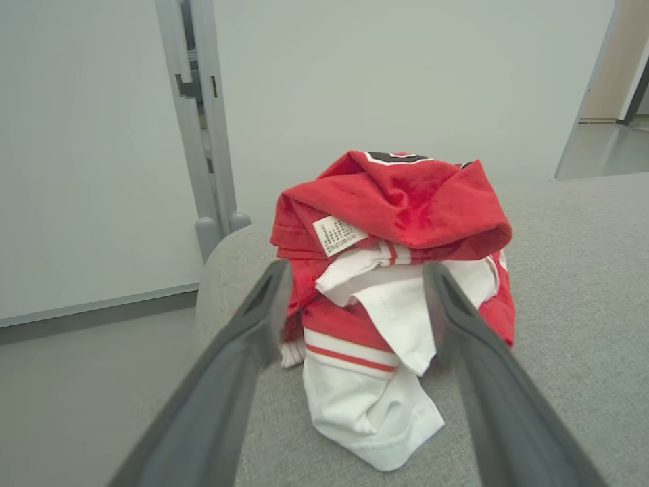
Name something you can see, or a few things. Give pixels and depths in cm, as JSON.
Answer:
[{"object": "grey seat", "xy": [624, 304], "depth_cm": 28.7}, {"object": "clothing", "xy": [387, 270], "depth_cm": 21.1}]

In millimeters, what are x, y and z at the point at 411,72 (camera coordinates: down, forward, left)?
(-361, 684, -183)

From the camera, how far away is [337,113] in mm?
678

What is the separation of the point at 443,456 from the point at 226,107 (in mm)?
614

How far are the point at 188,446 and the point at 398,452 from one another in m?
0.168

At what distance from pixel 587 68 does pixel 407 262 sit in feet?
3.350

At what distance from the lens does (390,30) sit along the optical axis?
631 mm

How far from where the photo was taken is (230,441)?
6.8cm

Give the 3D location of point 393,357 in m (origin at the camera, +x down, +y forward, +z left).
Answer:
(0.069, 0.198, -0.042)

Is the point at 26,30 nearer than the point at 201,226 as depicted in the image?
Yes

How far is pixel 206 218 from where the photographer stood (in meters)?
0.697

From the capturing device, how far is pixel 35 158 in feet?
1.826

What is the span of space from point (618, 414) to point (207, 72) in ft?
2.228

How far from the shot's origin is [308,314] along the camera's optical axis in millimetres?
227

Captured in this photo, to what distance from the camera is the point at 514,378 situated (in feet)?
0.210

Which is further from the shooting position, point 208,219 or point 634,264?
point 208,219

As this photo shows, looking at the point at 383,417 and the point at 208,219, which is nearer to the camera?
the point at 383,417

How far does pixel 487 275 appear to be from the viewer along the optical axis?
0.218 meters
